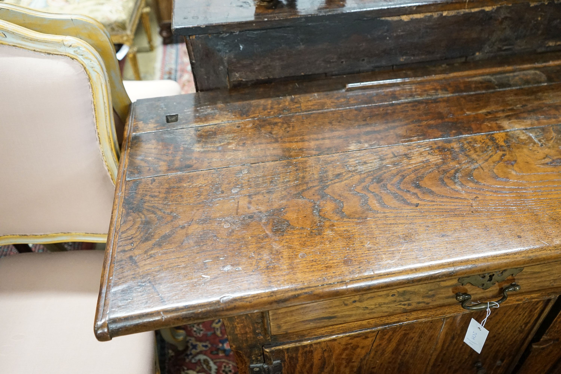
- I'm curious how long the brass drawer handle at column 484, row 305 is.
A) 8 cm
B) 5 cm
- A) 8 cm
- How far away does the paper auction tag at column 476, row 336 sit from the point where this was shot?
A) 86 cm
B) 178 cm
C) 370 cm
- A) 86 cm
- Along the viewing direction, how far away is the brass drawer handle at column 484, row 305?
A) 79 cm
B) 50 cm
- A) 79 cm
